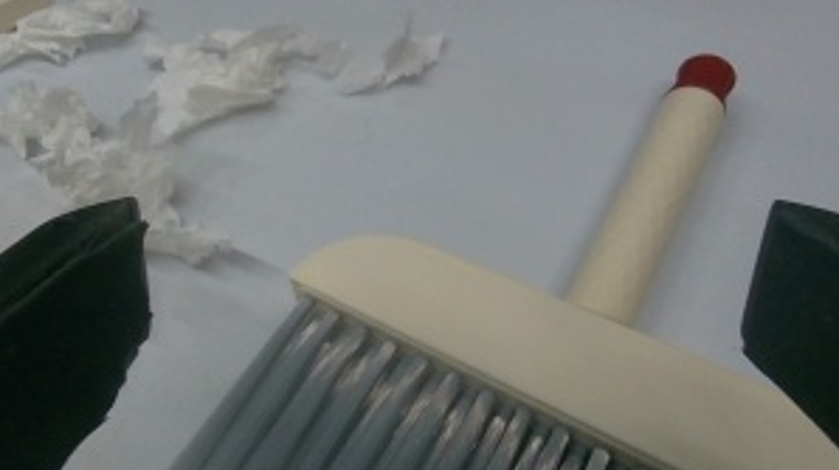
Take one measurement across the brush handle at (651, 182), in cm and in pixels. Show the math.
Physical span ≈ 2.1 cm
Edges: (628, 171), (686, 199)
Span in the image = √((686 - 628)² + (199 - 171)²) = 64 px
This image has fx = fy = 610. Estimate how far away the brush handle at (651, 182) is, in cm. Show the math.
Distance from the camera = focal length × physical span / span in the image = 610 × 2.1 / 64 = 20.0 cm
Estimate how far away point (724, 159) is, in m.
0.23
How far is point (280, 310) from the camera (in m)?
0.20
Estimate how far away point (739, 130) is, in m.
0.24
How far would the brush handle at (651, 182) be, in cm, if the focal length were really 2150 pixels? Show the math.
Distance from the camera = focal length × physical span / span in the image = 2150 × 2.1 / 64 = 70.5 cm
